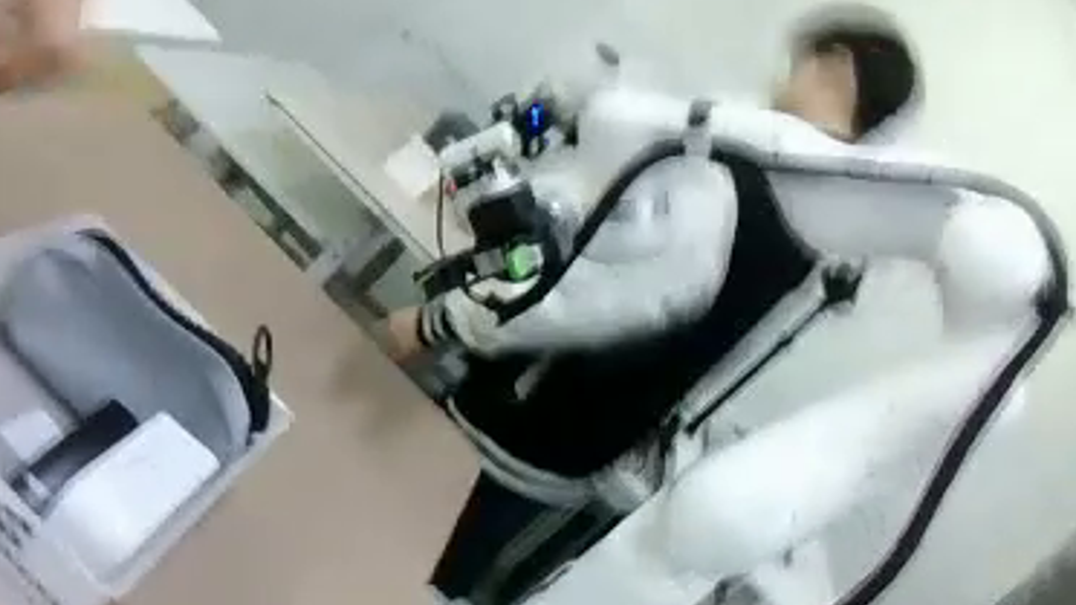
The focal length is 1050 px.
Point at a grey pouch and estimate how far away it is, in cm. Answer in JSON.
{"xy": [94, 328], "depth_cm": 67.3}
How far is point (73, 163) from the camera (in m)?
0.93
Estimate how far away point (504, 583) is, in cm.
225.3
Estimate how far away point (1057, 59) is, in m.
2.72
